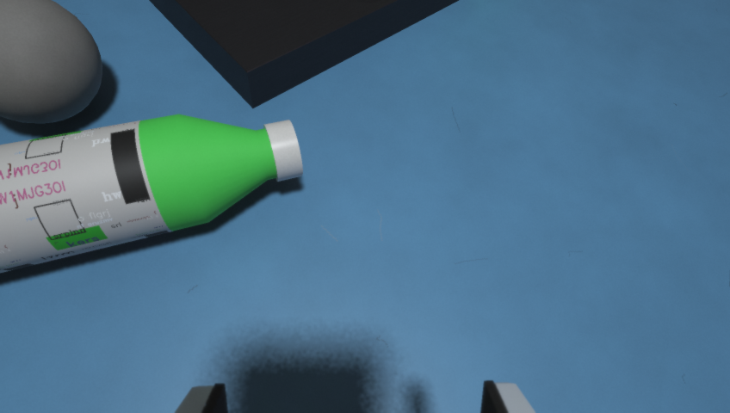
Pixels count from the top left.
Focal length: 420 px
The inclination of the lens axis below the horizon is 59 deg.
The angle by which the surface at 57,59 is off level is 63 deg.
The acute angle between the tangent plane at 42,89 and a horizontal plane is 77 deg.
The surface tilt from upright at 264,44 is 90 deg.
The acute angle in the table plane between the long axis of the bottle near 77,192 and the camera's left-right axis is 20 deg.
